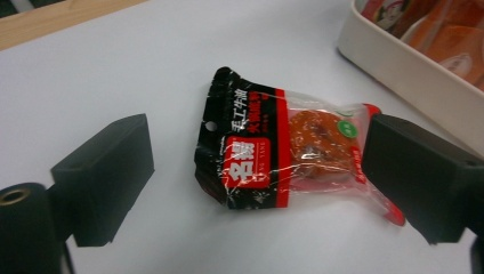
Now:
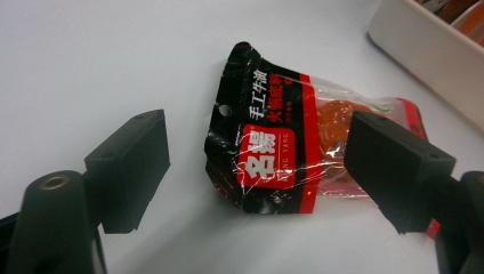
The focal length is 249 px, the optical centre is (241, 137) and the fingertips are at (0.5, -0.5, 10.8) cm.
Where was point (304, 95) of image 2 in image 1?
[278, 108]
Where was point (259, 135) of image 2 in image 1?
[240, 144]
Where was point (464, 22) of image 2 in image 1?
[412, 36]
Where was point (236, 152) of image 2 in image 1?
[221, 160]
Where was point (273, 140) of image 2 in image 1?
[252, 148]
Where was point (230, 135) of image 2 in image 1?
[215, 146]
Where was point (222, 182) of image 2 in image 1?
[209, 185]
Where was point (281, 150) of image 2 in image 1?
[258, 156]
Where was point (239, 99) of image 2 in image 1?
[222, 116]
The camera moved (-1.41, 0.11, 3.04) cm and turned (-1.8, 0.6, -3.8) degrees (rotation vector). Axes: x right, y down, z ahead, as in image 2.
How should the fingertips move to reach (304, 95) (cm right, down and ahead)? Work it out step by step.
In image 1: (278, 108)
Lens distortion: small
Without the rotation = (278, 108) rotated by (1.8, -0.6, 3.8) degrees = (278, 103)
Shift in x = 278 - 304 = -26 px
Pixels from centre = 278 - 241 = 37 px
Depth = (focal length × move right - pixels from centre × move ahead) / shift = (249 × (-1.41) - 37 × 3.04) / (-26) = (-351.09 - 112.48) / (-26) = -463.57 / (-26) = 17.8 cm
Right of the camera = (x - centre x) × depth / focal length = (304 - 241) × 17.8 / 249 = 4.5 cm
Down from the camera = (y - centre y) × depth / focal length = (95 - 137) × 17.8 / 249 = -3.0 cm
From the fingertips = (right, down, depth) - fingertips = (4.5, -3.0, 17.8) - (0.5, -0.5, 10.8) = (4.0, -2.5, 7.0) cm
Between the fingers? no
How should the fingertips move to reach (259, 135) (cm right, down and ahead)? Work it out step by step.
In image 1: (240, 144)
Lens distortion: small
Without the rotation = (240, 144) rotated by (1.8, -0.6, 3.8) degrees = (237, 136)
Shift in x = 237 - 259 = -22 px
Pixels from centre = 237 - 241 = -4 px
Depth = (focal length × move right - pixels from centre × move ahead) / shift = (249 × (-1.41) - (-4) × 3.04) / (-22) = (-351.09 - (-12.16)) / (-22) = -338.93 / (-22) = 15.4 cm
Right of the camera = (x - centre x) × depth / focal length = (259 - 241) × 15.4 / 249 = 1.1 cm
Down from the camera = (y - centre y) × depth / focal length = (135 - 137) × 15.4 / 249 = -0.1 cm
From the fingertips = (right, down, depth) - fingertips = (1.1, -0.1, 15.4) - (0.5, -0.5, 10.8) = (0.6, 0.4, 4.6) cm
Between the fingers? no
